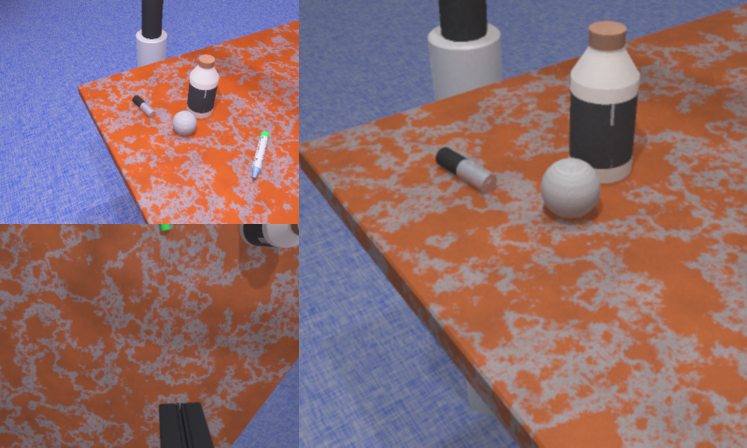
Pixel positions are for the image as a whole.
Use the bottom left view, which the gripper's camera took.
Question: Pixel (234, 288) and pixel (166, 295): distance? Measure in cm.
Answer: 11.7 cm

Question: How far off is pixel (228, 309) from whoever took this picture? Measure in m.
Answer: 0.419 m

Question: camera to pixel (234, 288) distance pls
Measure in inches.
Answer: 16.0 in

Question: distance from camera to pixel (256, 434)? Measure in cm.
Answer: 142.2 cm

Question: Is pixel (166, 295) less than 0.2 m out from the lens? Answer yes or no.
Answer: no

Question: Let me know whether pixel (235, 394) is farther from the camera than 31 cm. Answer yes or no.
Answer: yes

